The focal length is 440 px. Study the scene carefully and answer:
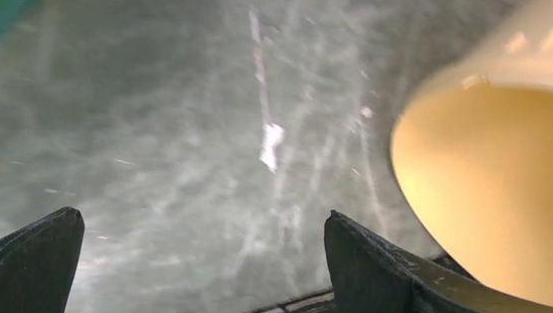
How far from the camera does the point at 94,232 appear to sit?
0.878ft

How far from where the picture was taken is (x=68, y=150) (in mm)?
256

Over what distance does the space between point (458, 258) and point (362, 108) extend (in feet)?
0.510

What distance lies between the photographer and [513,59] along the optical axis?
23.0 centimetres

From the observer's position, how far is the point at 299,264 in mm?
336

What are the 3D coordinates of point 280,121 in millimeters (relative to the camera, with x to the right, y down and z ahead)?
(2, -25, 316)

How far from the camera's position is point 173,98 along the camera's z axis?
28.1 cm

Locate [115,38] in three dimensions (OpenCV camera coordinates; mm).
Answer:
(-101, -73, 261)

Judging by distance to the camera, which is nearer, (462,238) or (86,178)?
(86,178)

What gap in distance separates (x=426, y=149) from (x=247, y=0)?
0.172 metres

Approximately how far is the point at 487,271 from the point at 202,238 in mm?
241

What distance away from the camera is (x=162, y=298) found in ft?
0.960

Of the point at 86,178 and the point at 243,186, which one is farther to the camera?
the point at 243,186

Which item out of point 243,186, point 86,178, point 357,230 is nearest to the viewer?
point 357,230

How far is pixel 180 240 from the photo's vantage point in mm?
294

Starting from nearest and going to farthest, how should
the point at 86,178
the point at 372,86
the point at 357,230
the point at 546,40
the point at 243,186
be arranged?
the point at 357,230 < the point at 546,40 < the point at 86,178 < the point at 243,186 < the point at 372,86

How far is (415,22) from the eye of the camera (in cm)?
35.6

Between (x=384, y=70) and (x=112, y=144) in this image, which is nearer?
(x=112, y=144)

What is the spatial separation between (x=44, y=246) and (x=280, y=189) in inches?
8.75

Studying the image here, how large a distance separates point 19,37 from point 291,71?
0.584 feet

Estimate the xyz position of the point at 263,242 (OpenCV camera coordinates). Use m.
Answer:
(-0.010, 0.063, 0.321)

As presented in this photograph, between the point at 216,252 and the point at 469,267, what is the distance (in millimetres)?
218

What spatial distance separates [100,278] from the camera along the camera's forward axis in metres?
0.272
